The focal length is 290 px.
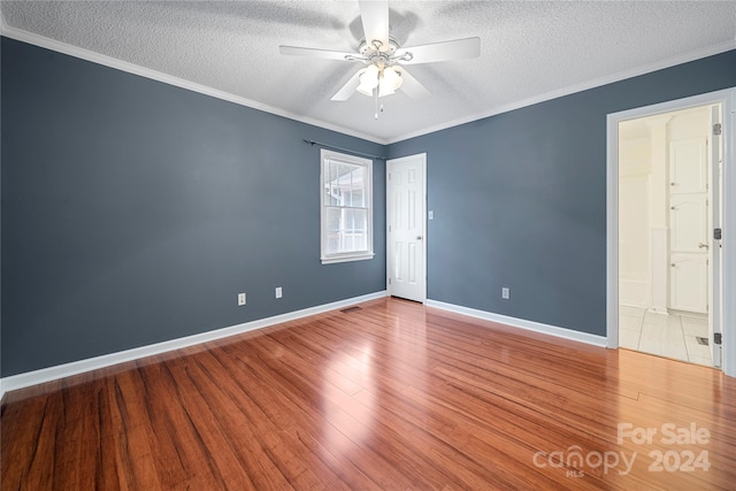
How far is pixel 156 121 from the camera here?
8.72 ft

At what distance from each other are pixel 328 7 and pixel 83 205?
2.41 metres

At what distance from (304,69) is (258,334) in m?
2.68

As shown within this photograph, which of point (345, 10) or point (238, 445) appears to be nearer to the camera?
point (238, 445)

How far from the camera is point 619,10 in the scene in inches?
73.9

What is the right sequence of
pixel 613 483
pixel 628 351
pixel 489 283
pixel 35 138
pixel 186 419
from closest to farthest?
1. pixel 613 483
2. pixel 186 419
3. pixel 35 138
4. pixel 628 351
5. pixel 489 283

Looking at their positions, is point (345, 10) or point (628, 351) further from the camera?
point (628, 351)

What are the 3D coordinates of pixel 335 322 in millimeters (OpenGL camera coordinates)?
(-400, -940, -3525)

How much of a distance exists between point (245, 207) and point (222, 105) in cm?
108

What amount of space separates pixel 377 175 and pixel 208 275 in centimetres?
286

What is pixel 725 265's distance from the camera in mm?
2258

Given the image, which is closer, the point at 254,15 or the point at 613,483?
the point at 613,483

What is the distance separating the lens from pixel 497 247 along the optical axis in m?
3.52

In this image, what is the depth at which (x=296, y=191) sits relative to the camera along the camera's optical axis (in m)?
3.65

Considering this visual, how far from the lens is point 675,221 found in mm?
3701

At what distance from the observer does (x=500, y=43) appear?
220cm

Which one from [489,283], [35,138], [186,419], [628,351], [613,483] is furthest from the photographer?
[489,283]

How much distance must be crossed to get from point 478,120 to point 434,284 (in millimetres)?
2258

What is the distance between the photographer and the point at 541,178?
317 cm

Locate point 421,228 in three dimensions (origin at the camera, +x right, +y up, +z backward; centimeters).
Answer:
(80, 26, -432)

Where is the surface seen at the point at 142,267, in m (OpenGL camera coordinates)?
(-2.02, -0.20, -2.59)

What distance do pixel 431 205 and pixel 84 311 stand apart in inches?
153

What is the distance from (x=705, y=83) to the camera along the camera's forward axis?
91.3 inches
